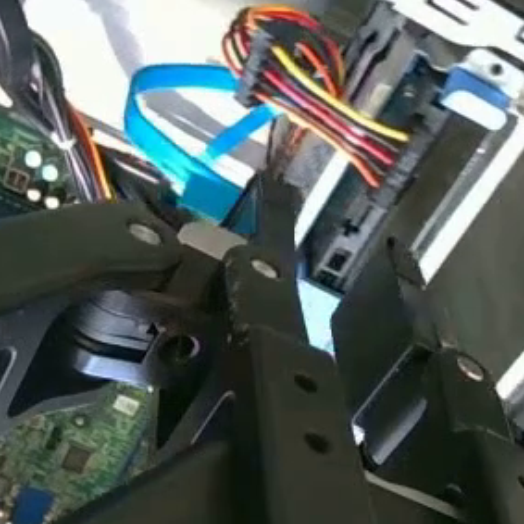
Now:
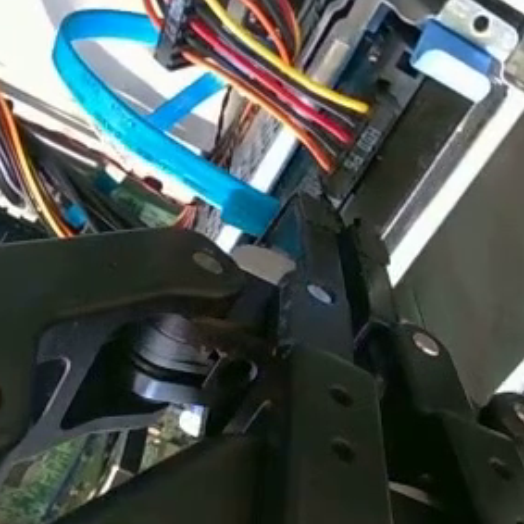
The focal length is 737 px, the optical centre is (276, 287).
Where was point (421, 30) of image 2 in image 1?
[448, 75]
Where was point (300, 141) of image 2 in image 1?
[352, 163]
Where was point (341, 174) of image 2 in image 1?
[386, 190]
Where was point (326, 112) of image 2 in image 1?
[372, 139]
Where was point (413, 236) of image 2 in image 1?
[441, 241]
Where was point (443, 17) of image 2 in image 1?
[466, 65]
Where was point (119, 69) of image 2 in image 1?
[177, 97]
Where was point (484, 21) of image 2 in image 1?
[498, 68]
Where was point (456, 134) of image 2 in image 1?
[477, 155]
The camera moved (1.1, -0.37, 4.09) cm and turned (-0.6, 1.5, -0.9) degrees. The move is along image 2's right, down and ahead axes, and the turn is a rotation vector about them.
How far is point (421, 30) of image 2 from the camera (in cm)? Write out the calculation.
Match in image 1: (448, 75)
Lens distortion: small
Without the rotation = (448, 75) rotated by (0.6, -1.5, 0.9) degrees = (432, 70)
Shift in y = 70 − 30 = 40 px
Pixels from centre = 70 − 287 = -217 px
Depth = (focal length × move down − pixels from centre × move ahead) ÷ shift = (737 × (-0.37) − (-217) × 4.09) ÷ 40 = (-272.69 − (-887.53)) ÷ 40 = 614.84 ÷ 40 = 15.4 cm
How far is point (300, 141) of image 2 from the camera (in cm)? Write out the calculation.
Match in image 1: (352, 163)
Lens distortion: small
Without the rotation = (352, 163) rotated by (0.6, -1.5, 0.9) degrees = (335, 156)
Shift in x = 335 − 300 = 35 px
Pixels from centre = 335 − 276 = 59 px
Depth = (focal length × move right − pixels from centre × move ahead) ÷ shift = (737 × 1.1 − 59 × 4.09) ÷ 35 = (810.7 − 241.31) ÷ 35 = 569.39 ÷ 35 = 16.3 cm
